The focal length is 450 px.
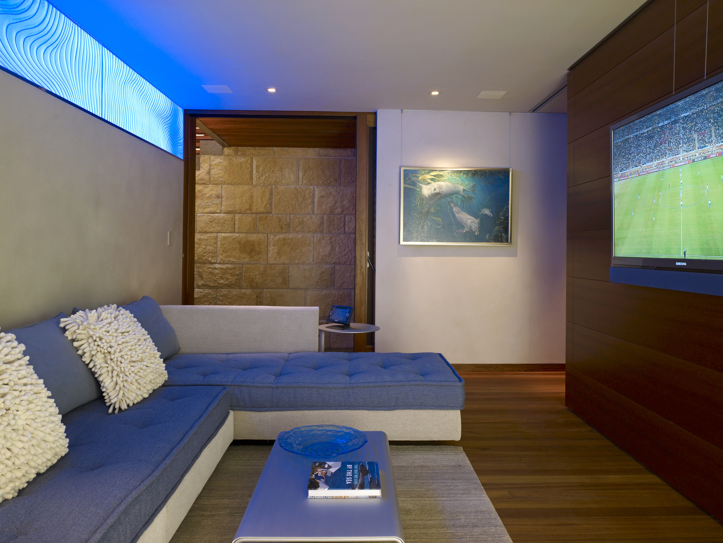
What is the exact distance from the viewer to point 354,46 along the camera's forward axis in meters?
3.08

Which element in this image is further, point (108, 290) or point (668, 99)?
point (108, 290)

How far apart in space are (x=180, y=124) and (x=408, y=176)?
2.33 metres

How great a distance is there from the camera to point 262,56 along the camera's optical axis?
3.24 metres

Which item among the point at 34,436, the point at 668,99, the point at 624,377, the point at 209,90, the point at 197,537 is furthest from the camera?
the point at 209,90

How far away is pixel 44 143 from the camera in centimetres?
241

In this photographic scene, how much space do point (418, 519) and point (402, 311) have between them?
2.72 m

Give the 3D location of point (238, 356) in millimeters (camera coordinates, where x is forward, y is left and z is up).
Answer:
(3074, 846, -585)

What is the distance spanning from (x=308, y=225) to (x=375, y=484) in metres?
4.56

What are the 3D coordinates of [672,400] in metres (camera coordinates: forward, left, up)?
(2.24, -1.56, -0.65)

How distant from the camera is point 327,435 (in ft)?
6.13

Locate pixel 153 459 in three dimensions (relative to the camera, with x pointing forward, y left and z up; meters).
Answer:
(1.54, 0.72, -0.65)

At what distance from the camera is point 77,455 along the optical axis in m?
1.53

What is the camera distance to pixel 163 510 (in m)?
1.51

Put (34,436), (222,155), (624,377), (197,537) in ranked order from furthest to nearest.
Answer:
1. (222,155)
2. (624,377)
3. (197,537)
4. (34,436)

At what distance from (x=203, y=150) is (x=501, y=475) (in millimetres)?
5073

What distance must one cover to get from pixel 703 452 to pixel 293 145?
4985 millimetres

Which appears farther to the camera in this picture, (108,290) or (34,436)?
(108,290)

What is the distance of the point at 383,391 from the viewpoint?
2.55 meters

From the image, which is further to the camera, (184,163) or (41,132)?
(184,163)

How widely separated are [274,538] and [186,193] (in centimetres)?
390

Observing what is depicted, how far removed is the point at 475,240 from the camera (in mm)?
4492

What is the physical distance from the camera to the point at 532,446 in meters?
2.71
